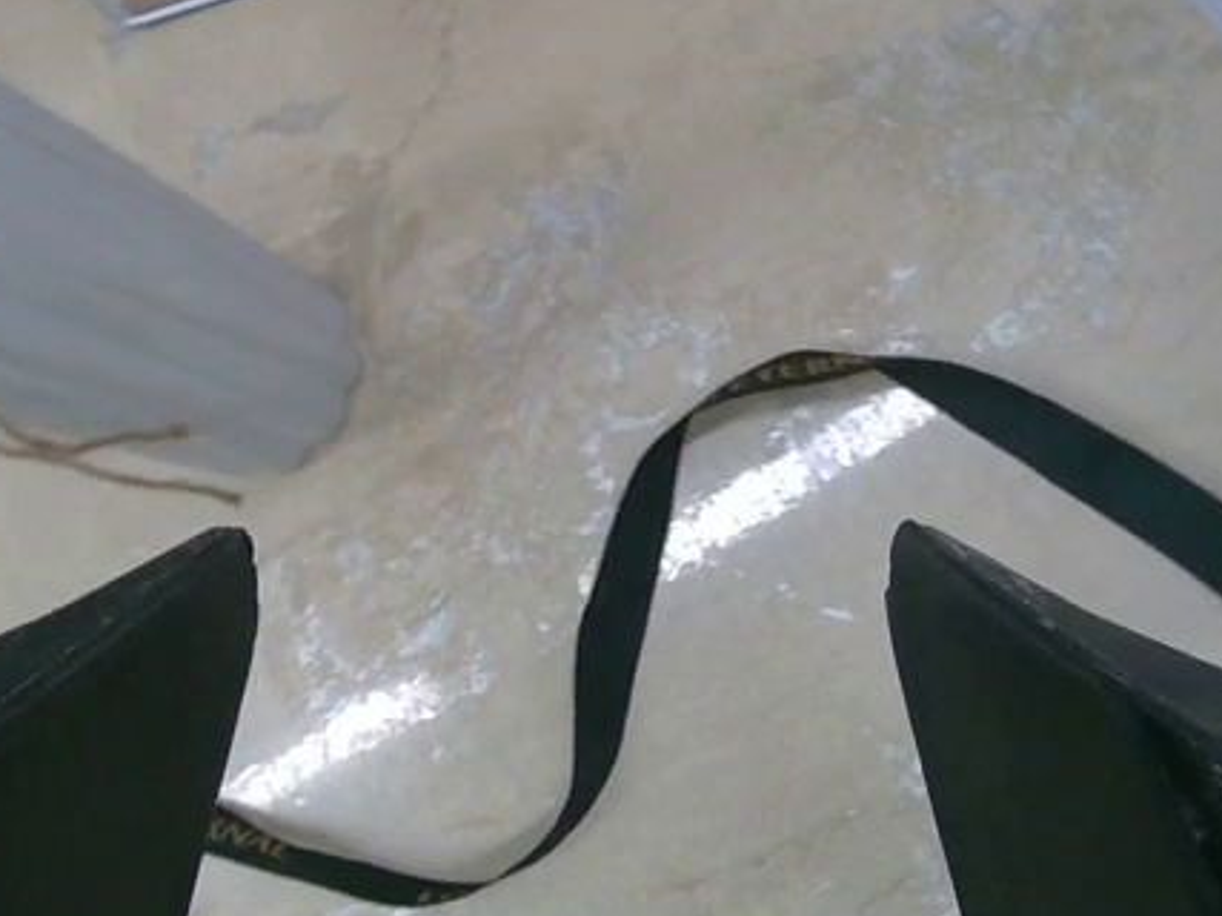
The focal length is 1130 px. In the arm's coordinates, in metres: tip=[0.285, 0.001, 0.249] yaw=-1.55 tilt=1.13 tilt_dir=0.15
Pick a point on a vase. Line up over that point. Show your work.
Vase: pixel (41, 284)
Going straight down, the gripper lands at: (756, 634)
Offset right in the picture ≈ -0.141 m
Offset up in the picture ≈ 0.071 m
Picture right, in the arm's axes = (cos(yaw), sin(yaw)) = (cos(-1.55), sin(-1.55)) = (0.021, -1.000)
Picture up, in the arm's axes = (-sin(yaw), cos(yaw)) = (1.000, 0.021)
Move = offset right · picture right + offset up · picture up = -0.141 · (0.021, -1.000) + 0.071 · (1.000, 0.021) = (0.068, 0.142) m
New position = tip + move = (0.285, 0.001) + (0.068, 0.142) = (0.353, 0.143) m
Length of the move = √(0.068² + 0.142²) = 0.157 m
Already lined up (within 0.02 m)? 0.157 ≥ 0.02, so no
